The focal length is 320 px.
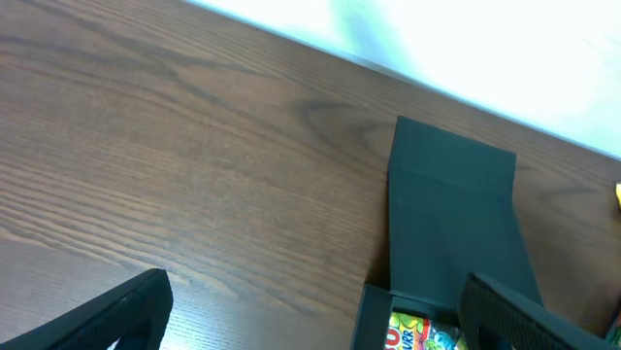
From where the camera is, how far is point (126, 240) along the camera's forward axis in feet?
1.204

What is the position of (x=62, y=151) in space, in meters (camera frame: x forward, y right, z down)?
(0.372, -0.299, -0.029)

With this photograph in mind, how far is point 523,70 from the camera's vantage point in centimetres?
42.2

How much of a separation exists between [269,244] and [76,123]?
0.913 ft

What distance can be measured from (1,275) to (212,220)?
0.739 feet

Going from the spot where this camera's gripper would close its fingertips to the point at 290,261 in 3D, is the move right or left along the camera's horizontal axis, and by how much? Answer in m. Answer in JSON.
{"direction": "left", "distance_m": 0.028}

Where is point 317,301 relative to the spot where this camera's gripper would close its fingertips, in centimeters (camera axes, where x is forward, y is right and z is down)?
(29.8, 0.7, 12.4)

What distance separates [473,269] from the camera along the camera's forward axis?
377 millimetres

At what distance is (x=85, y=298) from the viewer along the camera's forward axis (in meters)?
0.348

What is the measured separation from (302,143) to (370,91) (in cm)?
13.1

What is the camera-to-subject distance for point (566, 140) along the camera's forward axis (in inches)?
20.31

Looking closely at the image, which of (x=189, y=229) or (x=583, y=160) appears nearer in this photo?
(x=189, y=229)

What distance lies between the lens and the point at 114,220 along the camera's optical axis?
0.369 meters

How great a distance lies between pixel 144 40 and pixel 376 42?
12.45 inches

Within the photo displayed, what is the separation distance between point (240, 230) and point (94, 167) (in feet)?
0.622

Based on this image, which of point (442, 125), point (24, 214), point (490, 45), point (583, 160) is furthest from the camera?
point (583, 160)

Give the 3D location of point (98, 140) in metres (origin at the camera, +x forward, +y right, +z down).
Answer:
(0.382, -0.263, -0.043)

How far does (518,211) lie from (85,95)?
0.619 m

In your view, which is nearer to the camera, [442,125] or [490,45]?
[490,45]

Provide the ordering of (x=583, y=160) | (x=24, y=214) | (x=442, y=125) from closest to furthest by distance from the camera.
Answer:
(x=24, y=214), (x=442, y=125), (x=583, y=160)

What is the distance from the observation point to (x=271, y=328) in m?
0.378

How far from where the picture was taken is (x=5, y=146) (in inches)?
14.27

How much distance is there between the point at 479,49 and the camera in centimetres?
40.8

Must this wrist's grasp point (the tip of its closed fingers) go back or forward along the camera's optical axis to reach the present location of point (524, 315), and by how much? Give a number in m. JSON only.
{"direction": "back", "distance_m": 0.029}

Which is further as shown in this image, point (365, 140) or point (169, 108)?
point (365, 140)

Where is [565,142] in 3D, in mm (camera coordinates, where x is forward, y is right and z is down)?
(514, 415, -55)

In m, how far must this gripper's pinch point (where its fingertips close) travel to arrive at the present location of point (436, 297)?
0.298
